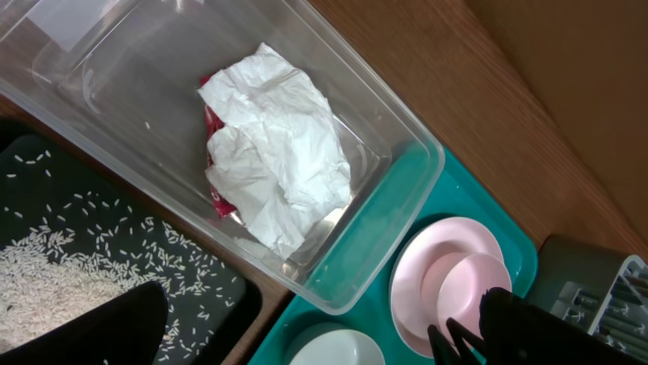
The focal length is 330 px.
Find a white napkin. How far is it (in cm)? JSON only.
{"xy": [279, 173], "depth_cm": 30.6}
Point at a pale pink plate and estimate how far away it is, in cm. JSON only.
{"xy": [458, 234], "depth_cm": 43.8}
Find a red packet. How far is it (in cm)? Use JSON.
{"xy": [215, 123], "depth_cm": 29.1}
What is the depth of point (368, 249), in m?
0.34
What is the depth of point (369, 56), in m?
0.39
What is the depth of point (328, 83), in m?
0.35
